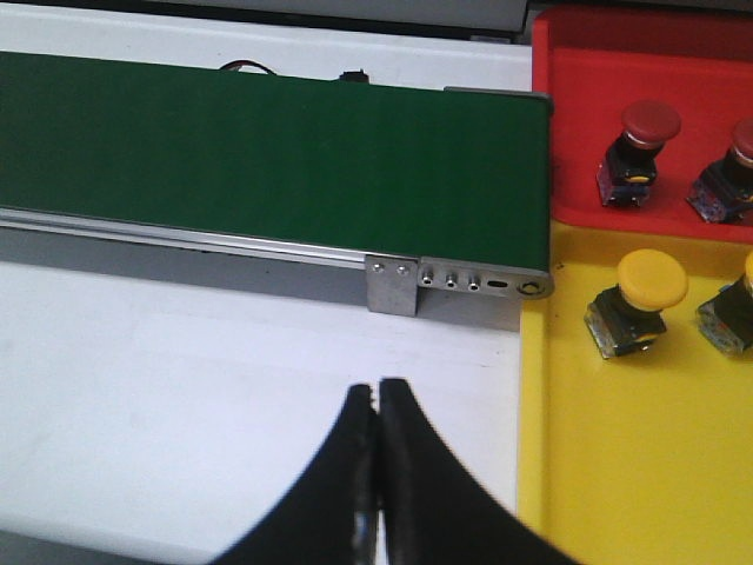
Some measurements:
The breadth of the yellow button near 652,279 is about four centimetres.
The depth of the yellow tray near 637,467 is thirty-four centimetres.
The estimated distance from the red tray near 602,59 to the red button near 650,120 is eighteen centimetres.
